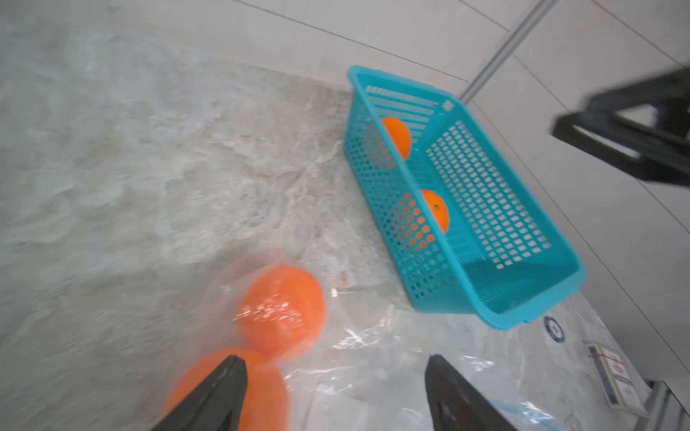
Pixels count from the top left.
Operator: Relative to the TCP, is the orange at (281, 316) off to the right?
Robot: no
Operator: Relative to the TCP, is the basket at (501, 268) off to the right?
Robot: yes
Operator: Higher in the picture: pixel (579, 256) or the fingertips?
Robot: pixel (579, 256)
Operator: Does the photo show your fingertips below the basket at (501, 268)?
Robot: yes
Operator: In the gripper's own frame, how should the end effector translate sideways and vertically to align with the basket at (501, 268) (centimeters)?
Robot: 27.7 cm to the right and 15.0 cm down
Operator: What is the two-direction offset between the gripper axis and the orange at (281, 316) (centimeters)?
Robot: 4.2 cm to the left and 5.9 cm down
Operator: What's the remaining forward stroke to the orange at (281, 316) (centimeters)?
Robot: 7.9 cm
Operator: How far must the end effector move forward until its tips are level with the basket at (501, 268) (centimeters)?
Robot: 26.3 cm
